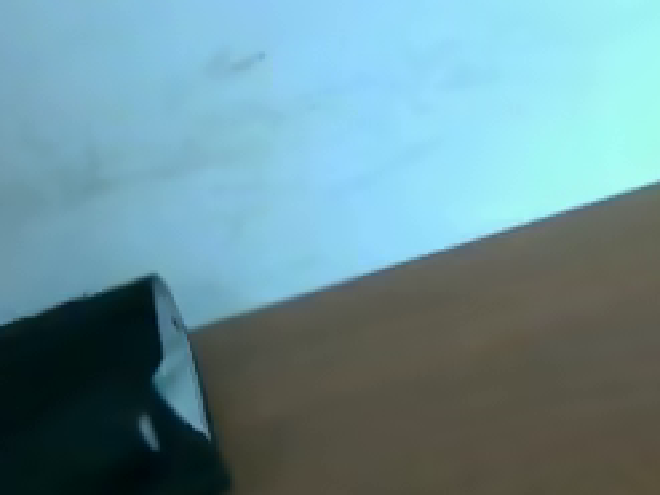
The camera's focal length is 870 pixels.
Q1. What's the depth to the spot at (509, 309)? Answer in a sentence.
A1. Along the camera's viewing axis, the spot at (509, 309) is 53.5cm out.

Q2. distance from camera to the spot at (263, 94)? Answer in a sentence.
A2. The depth of the spot at (263, 94) is 60.7cm.

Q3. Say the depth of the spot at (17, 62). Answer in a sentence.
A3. From the lens, the spot at (17, 62) is about 60.4cm away.

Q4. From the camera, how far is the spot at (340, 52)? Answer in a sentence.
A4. From the lens, the spot at (340, 52) is about 59.4cm away.

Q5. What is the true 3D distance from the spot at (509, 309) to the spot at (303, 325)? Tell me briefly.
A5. Straight-line distance, the spot at (509, 309) to the spot at (303, 325): 15.1cm.

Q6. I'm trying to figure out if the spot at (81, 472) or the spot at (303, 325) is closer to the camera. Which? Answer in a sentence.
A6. Of the spot at (303, 325) and the spot at (81, 472), the one nearer the lens is the spot at (81, 472).

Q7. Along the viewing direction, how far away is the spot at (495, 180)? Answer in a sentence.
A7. In this image, the depth of the spot at (495, 180) is roughly 62.5cm.

